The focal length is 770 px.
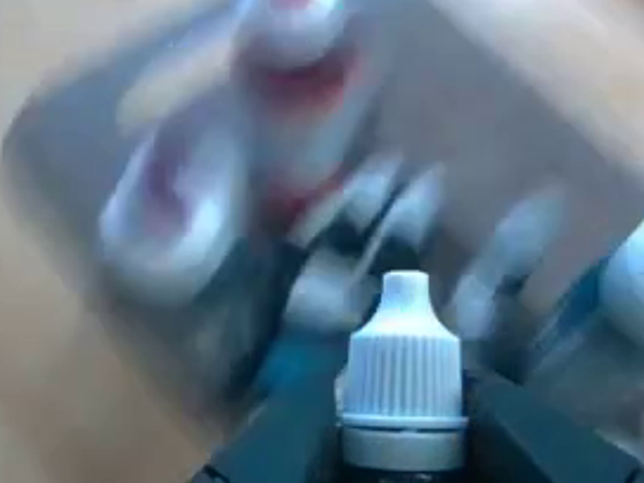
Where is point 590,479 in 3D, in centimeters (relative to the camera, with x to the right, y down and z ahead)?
(2.5, 2.2, 7.1)

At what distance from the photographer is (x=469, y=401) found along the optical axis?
9.9cm

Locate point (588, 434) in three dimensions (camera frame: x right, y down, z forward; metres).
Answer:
(0.029, 0.021, 0.081)

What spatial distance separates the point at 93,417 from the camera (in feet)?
0.796

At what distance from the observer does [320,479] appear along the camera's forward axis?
0.253 feet

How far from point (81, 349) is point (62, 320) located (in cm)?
1.2

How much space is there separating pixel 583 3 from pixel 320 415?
0.998 ft

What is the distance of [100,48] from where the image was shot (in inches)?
12.33

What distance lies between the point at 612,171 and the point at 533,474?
0.209 meters

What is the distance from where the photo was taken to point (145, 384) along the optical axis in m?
0.248

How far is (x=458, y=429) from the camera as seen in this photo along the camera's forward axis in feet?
0.309

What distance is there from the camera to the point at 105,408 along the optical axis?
9.60 inches

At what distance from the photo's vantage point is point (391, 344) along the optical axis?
0.318 ft

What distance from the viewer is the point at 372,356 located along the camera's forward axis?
97mm

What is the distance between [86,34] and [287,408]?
26.5 cm

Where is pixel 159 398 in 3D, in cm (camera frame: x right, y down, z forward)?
(-5.2, 5.1, 24.7)

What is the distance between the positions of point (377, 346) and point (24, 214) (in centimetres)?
21.2
